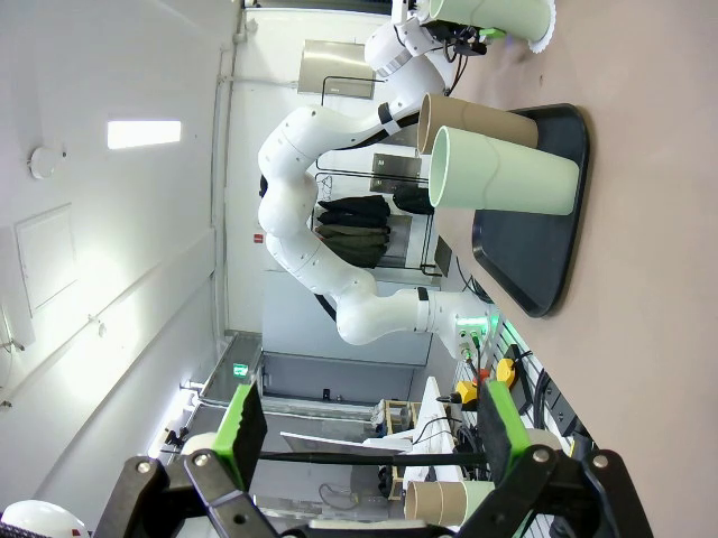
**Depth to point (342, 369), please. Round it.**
498 cm

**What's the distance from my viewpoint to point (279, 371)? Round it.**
497 cm

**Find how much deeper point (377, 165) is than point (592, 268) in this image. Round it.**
393 cm

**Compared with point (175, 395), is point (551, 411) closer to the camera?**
Yes

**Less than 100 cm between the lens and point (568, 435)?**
Yes

